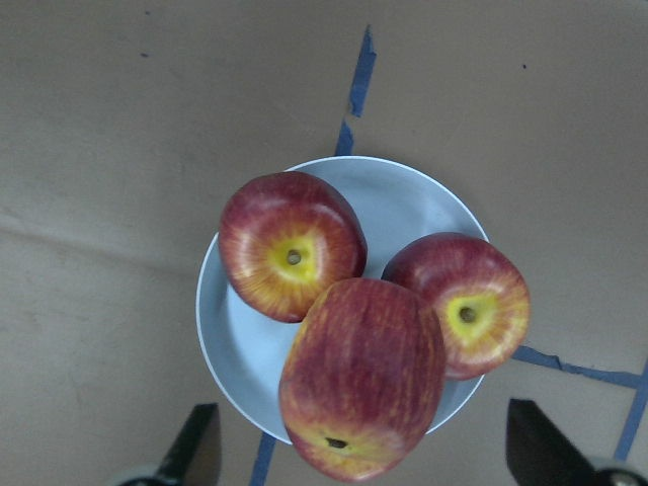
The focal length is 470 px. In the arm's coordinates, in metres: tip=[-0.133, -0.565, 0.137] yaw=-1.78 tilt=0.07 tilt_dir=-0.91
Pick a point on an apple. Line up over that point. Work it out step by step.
Apple: pixel (360, 384)
Going straight down, the gripper lands at: (357, 400)
Error right in the picture ≈ 0.001 m
Error up in the picture ≈ 0.006 m
Picture right, in the arm's axes = (cos(yaw), sin(yaw)) = (cos(-1.78), sin(-1.78)) = (-0.208, -0.978)
Picture up, in the arm's axes = (-sin(yaw), cos(yaw)) = (0.978, -0.208)
Move = error right × picture right + error up × picture up = 0.001 × (-0.208, -0.978) + 0.006 × (0.978, -0.208) = (0.006, -0.002) m
New position = tip + move = (-0.133, -0.565) + (0.006, -0.002) = (-0.127, -0.567) m
Length of the move = √(0.006² + (-0.002)²) = 0.006 m
Lined up before the move (within 0.02 m)? 0.006 < 0.02, so yes
